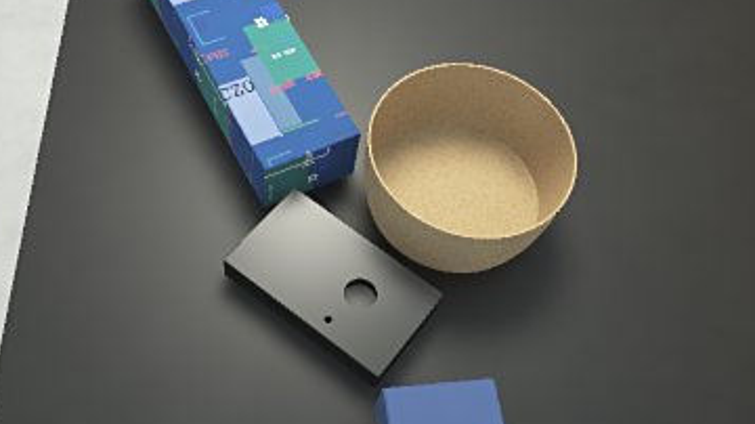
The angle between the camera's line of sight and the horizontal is 58 deg.
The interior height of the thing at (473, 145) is 62 millimetres.
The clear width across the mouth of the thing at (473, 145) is 147 millimetres.
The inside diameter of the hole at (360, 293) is 24 millimetres.
